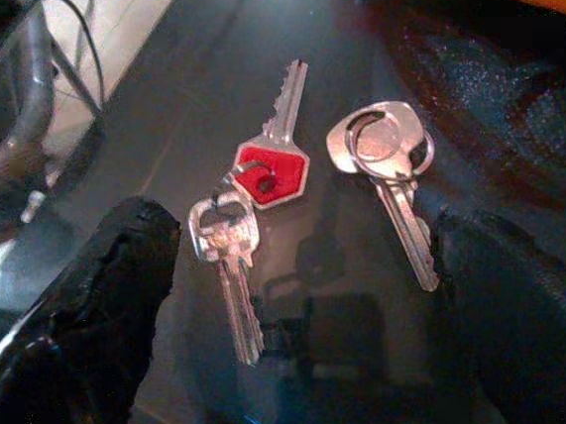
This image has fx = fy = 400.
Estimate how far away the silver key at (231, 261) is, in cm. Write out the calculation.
Physical size ≈ 4.7 cm
Endpoints: (216, 199), (256, 361)
Size in pixels = √((256 − 216)² + (361 − 199)²) = 167 px
Distance = focal length × physical size / size in pixels = 400 × 4.7 / 167 = 11.3 cm
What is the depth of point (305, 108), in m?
0.150
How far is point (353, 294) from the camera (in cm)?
12.1
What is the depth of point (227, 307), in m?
0.109
